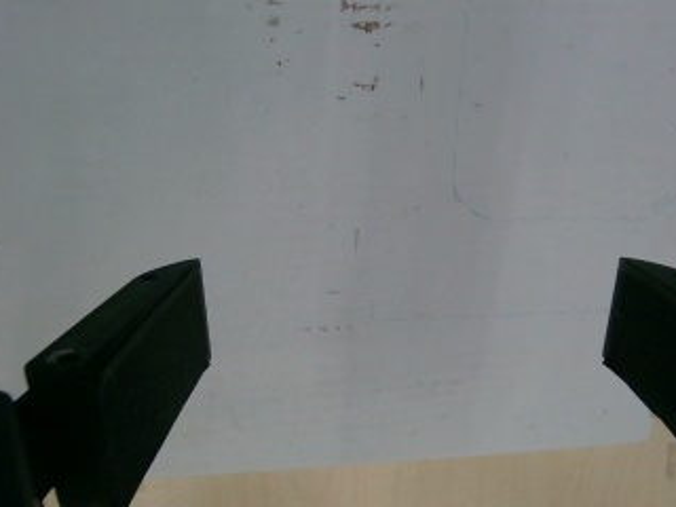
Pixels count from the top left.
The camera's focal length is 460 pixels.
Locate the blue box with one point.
I don't see any blue box in this image.

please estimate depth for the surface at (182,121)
I'd estimate 10.9 inches.

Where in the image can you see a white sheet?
(362,212)

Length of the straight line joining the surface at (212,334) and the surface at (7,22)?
Best guess: 8.3 inches.

